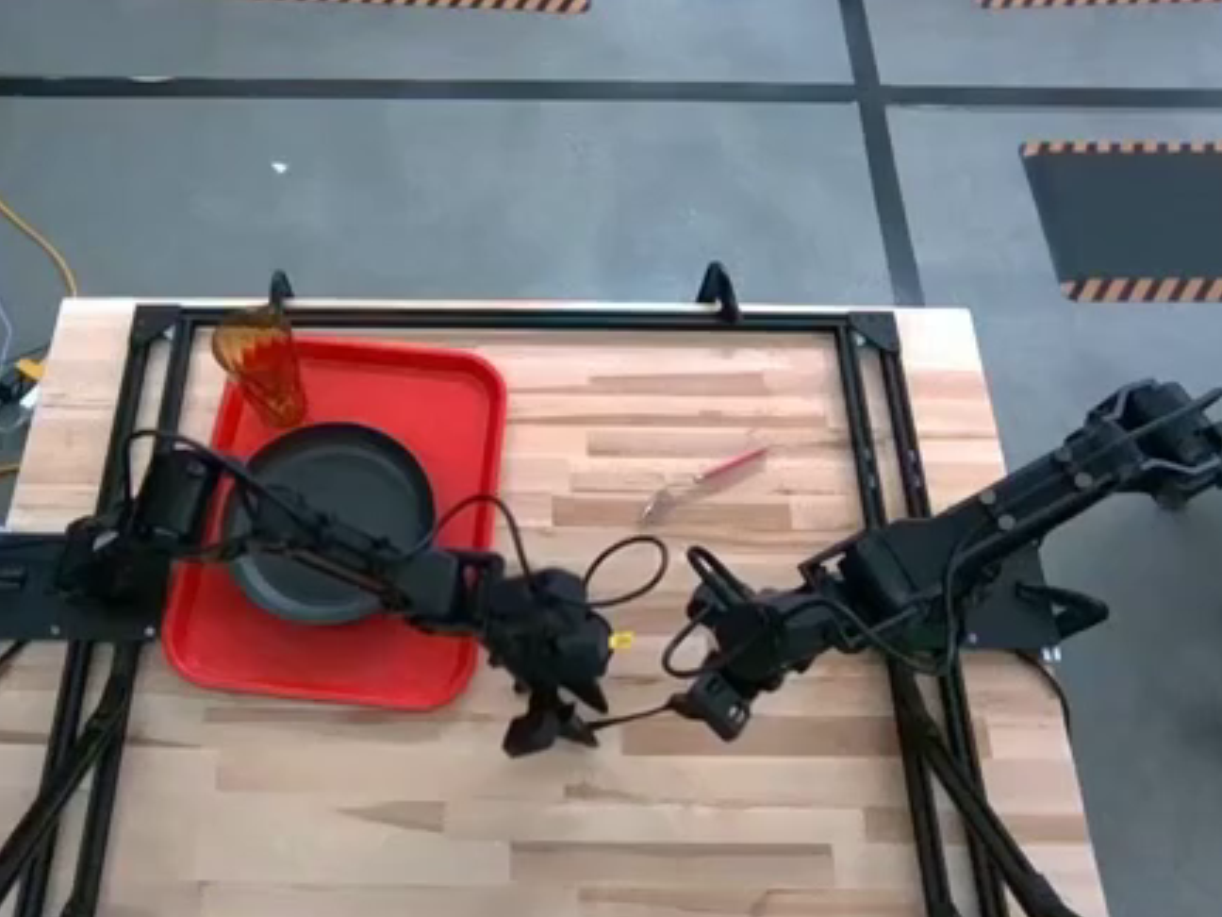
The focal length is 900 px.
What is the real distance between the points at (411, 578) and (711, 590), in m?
0.273
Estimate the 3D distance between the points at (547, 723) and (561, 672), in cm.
5.1
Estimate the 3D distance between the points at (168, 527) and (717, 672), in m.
0.477
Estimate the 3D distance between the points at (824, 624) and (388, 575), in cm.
36.7
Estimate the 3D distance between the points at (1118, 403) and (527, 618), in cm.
50.6
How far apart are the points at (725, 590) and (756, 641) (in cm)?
11.9
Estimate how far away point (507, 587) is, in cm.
82.5
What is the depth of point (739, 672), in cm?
81.4
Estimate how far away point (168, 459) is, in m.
0.722
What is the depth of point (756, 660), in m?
0.713
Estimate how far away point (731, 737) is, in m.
0.771
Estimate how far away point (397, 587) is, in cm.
80.1
